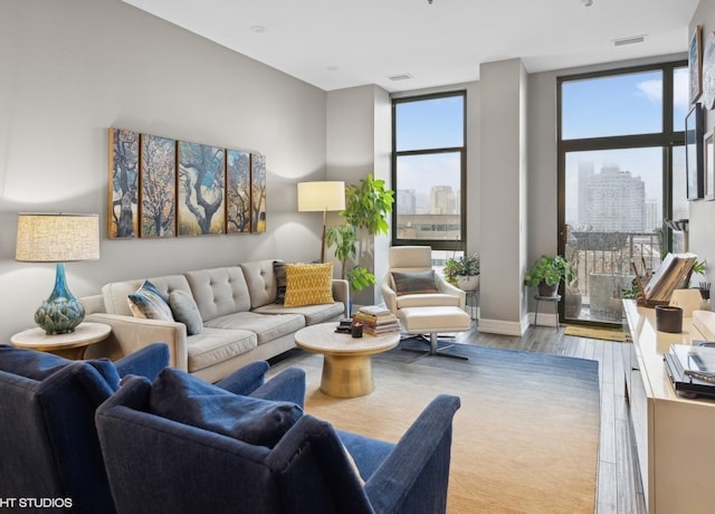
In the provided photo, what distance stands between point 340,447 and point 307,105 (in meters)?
5.53

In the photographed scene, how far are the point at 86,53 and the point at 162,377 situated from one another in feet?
10.5

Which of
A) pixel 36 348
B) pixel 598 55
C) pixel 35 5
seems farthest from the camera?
pixel 598 55

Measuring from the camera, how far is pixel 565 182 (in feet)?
18.5

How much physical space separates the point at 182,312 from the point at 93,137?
1.43m

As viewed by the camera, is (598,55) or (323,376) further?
(598,55)

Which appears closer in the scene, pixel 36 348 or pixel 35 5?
pixel 36 348

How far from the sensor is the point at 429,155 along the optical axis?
6.32 meters

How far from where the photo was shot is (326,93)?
249 inches

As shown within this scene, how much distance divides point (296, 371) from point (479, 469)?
3.78 feet

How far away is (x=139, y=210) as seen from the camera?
151 inches

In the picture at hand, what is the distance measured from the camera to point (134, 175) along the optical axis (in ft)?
12.4

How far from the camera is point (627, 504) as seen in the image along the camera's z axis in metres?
2.14

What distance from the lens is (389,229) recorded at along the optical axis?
21.5ft

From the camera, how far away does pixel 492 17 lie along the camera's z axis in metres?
4.09

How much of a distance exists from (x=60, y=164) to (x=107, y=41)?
3.36ft

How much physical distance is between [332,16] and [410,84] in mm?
2218

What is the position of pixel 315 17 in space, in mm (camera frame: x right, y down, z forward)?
(-351, -2010, 4047)

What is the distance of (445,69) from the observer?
5.50 meters

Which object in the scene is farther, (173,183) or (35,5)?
(173,183)

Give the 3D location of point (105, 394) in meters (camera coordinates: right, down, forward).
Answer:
(-0.71, 0.39, 1.36)

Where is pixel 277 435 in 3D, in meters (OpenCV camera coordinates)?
(-0.17, 0.37, 1.00)

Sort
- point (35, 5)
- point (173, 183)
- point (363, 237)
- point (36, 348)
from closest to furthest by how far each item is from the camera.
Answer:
point (36, 348), point (35, 5), point (173, 183), point (363, 237)
